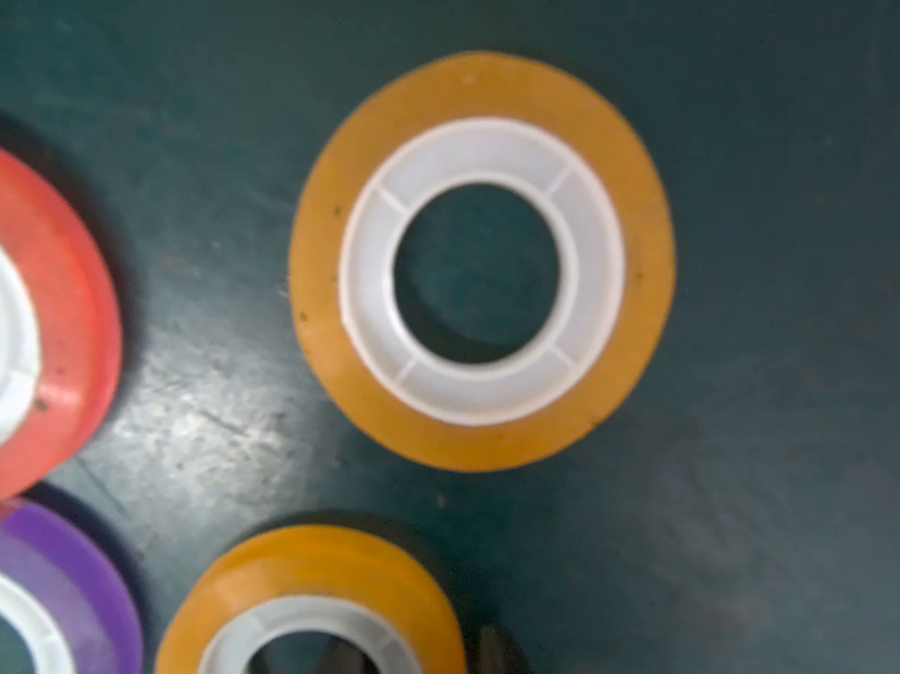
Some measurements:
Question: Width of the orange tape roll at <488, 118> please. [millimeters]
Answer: 57 mm

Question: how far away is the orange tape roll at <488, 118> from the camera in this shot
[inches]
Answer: 2.9 in

